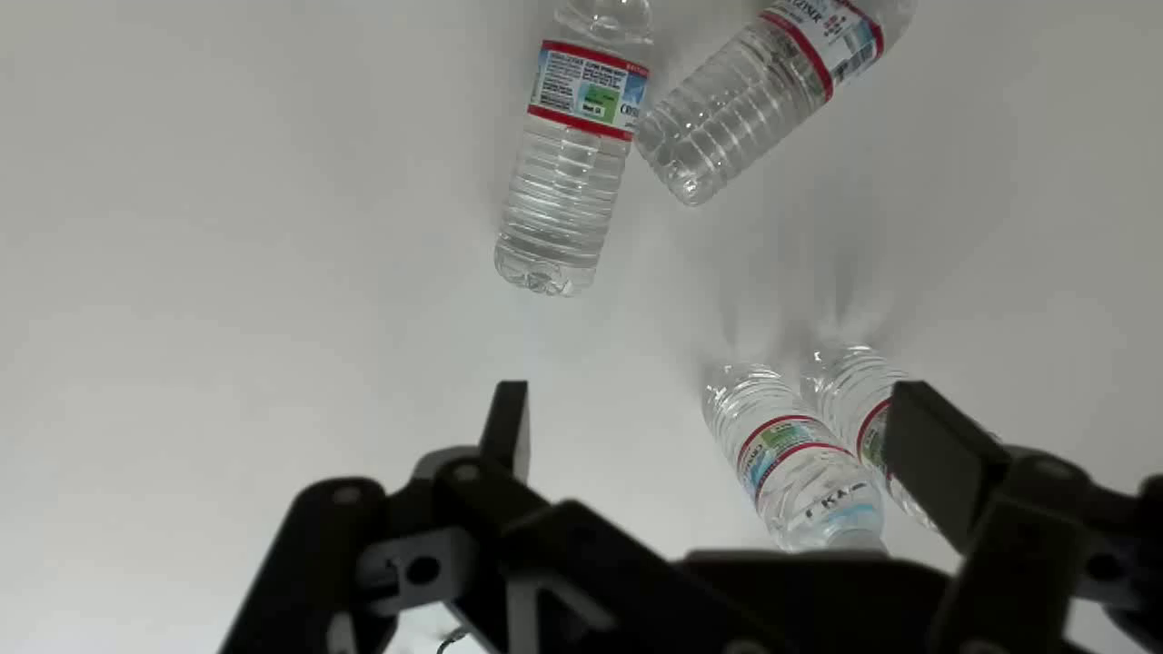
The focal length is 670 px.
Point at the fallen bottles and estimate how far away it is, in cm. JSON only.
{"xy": [572, 173], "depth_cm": 37.1}
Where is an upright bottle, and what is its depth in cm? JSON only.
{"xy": [849, 391], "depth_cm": 44.4}
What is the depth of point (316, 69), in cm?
40.8
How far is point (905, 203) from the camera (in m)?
0.466
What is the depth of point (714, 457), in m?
0.524
